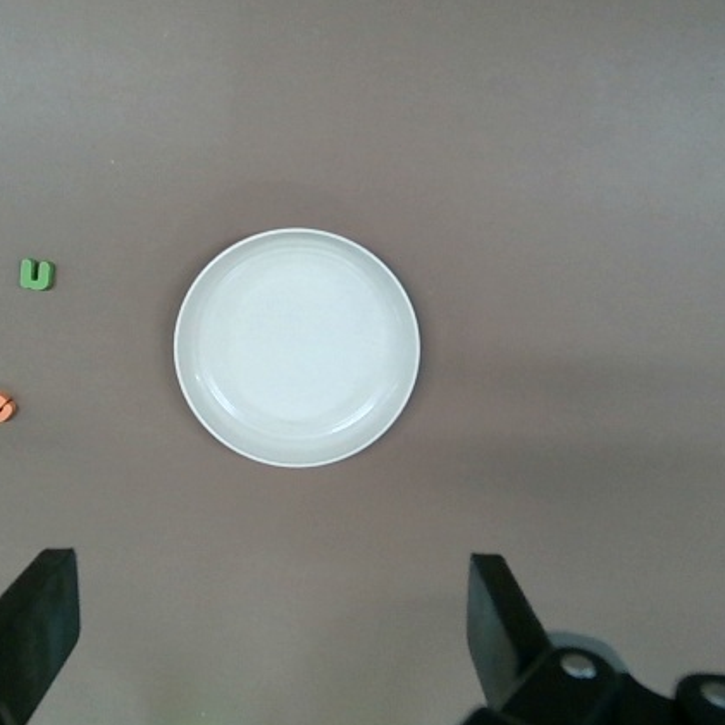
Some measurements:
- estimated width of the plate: 19.9 cm
